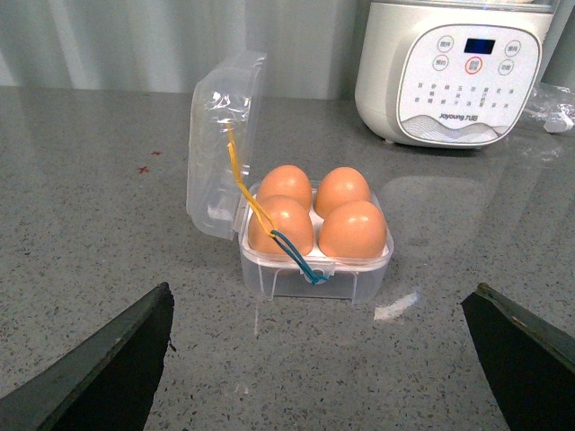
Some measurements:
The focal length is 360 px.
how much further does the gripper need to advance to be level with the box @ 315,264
approx. 9.4 cm

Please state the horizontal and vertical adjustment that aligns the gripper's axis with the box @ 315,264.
right by 0.8 cm; down by 5.9 cm

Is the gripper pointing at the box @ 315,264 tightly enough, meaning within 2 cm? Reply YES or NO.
NO

